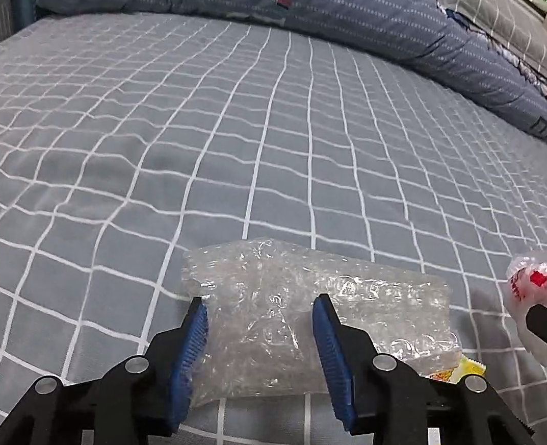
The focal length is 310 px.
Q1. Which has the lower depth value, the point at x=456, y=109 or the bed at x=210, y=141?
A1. bed at x=210, y=141

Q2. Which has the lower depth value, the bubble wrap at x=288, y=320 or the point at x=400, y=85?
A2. bubble wrap at x=288, y=320

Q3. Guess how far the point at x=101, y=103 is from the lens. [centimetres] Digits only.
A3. 30.8

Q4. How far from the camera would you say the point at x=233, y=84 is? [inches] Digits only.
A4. 15.7

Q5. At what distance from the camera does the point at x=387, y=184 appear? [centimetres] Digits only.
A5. 31.1

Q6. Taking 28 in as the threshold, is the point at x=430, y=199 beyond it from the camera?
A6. no

